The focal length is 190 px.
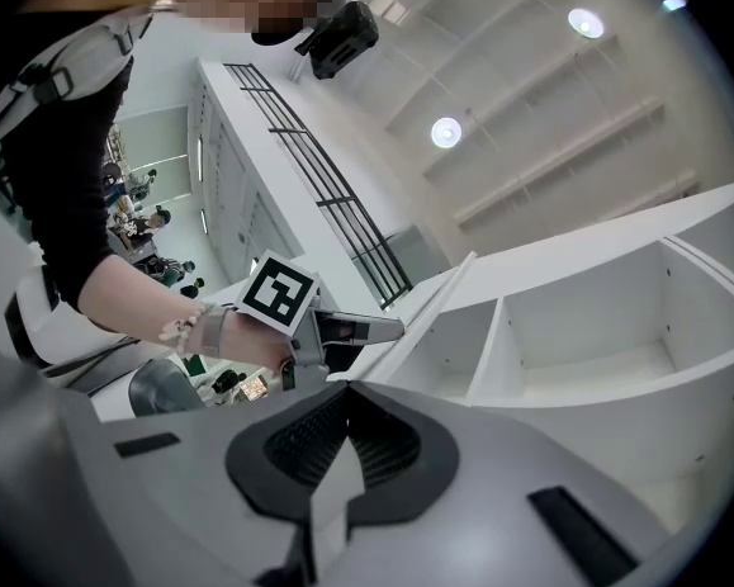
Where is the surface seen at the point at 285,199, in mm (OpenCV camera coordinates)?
(-861, -1010, 1818)

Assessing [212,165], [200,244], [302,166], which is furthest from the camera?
[200,244]

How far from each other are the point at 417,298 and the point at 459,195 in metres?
3.340

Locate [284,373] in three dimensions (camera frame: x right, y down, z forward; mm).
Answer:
(-91, 91, 195)

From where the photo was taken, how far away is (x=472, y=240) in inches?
164.10

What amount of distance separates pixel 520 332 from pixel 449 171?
4.536 m

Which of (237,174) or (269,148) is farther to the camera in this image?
(237,174)

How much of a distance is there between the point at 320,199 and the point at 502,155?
3.649m

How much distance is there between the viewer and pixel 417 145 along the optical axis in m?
3.525

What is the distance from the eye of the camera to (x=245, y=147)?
1.696 metres

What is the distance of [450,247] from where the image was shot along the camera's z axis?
3767 millimetres

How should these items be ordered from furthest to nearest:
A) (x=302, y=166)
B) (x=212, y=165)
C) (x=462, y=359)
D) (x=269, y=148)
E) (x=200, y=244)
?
(x=200, y=244)
(x=212, y=165)
(x=302, y=166)
(x=269, y=148)
(x=462, y=359)

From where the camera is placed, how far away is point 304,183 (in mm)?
2258

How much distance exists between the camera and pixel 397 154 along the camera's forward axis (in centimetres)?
379.6

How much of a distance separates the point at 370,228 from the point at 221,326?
279.1cm

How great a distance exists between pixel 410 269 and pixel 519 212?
262.1 centimetres

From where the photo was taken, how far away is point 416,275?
13.554 ft

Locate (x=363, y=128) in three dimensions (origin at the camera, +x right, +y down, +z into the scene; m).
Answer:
(-0.029, -3.768, 3.557)

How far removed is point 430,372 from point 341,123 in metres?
4.867

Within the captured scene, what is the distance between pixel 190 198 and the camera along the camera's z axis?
4.382 meters

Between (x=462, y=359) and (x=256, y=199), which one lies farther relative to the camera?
(x=256, y=199)

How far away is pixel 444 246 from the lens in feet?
11.891

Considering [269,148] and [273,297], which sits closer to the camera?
[273,297]
